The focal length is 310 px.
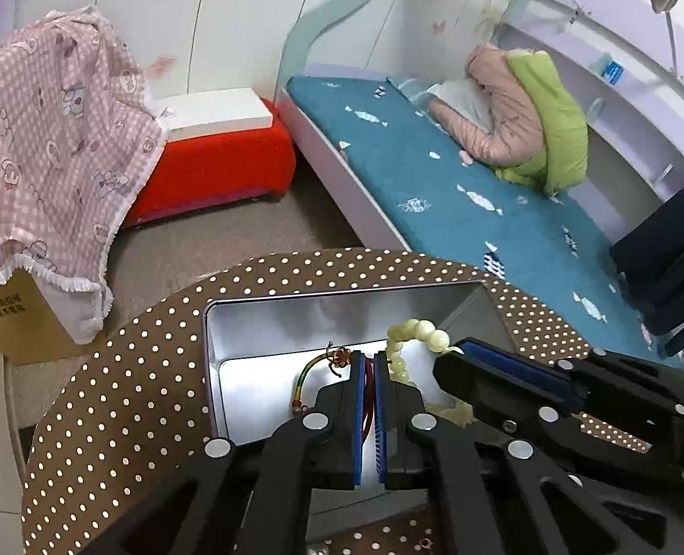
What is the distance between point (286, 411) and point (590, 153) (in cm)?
167.4

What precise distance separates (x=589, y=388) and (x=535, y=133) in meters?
1.162

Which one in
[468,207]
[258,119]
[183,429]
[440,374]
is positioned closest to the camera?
[440,374]

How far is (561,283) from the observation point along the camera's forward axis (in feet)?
2.542

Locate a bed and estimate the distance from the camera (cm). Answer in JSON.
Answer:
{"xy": [444, 193], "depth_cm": 85.9}

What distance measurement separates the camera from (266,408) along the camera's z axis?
0.508 ft

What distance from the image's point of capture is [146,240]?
0.993 m

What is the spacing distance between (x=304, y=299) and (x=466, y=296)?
0.094m

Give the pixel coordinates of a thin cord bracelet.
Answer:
(304, 375)

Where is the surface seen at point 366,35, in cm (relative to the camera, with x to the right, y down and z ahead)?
(8.0, -106.9, 107.3)

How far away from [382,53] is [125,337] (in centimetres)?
152.9

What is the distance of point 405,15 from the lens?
40.48 inches

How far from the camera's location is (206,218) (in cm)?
112.8

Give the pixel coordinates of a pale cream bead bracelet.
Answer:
(419,333)

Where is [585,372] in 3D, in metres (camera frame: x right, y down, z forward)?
(0.096, 0.038, 0.093)

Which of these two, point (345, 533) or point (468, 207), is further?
point (468, 207)

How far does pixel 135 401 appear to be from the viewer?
0.137 meters

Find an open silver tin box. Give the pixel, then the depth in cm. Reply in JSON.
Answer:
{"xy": [246, 327], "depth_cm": 13.7}

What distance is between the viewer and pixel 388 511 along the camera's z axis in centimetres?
8.9

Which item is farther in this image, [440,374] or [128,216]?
[128,216]

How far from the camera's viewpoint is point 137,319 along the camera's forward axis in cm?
16.4
